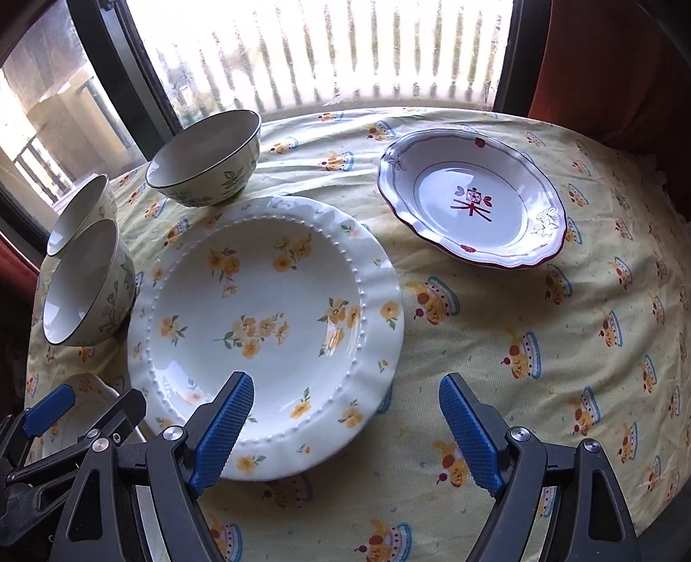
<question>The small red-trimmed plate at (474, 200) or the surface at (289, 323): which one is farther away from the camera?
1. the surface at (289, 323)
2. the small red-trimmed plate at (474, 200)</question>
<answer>2. the small red-trimmed plate at (474, 200)</answer>
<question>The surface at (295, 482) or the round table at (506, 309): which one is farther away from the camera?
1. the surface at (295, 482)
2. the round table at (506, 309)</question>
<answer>2. the round table at (506, 309)</answer>
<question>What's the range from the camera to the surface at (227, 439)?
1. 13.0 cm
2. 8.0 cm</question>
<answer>2. 8.0 cm</answer>
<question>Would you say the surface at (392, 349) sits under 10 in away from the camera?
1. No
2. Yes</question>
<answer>2. Yes</answer>
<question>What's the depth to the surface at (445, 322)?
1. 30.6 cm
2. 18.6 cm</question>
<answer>2. 18.6 cm</answer>
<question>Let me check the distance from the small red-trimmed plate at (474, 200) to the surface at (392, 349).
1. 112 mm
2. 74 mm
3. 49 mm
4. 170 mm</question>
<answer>4. 170 mm</answer>
